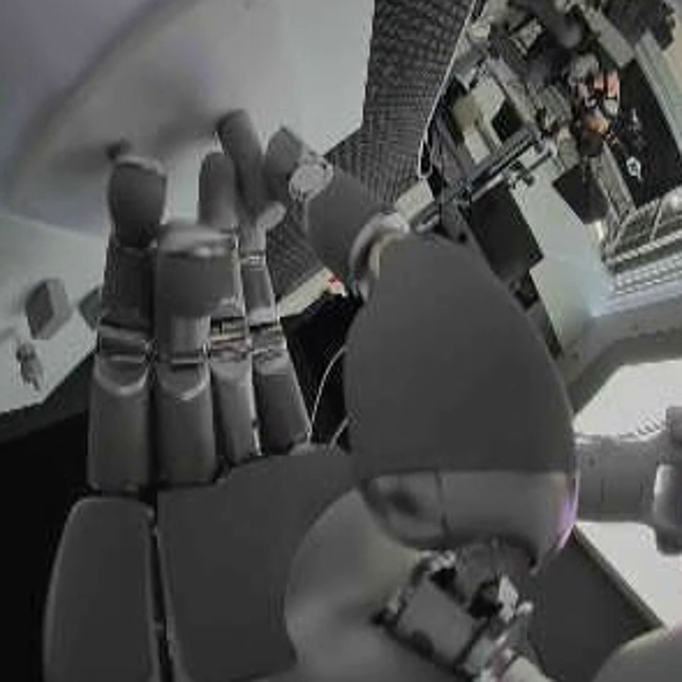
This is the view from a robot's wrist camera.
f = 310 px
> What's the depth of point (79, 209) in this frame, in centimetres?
Around 9.7 cm
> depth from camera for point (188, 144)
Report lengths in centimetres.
Around 11.5 cm
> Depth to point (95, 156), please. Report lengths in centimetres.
Around 8.2 cm
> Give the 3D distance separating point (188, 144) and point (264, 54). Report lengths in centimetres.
Around 4.7 cm
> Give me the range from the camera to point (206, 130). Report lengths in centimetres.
Around 11.7 cm
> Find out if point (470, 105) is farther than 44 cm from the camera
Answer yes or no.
Yes
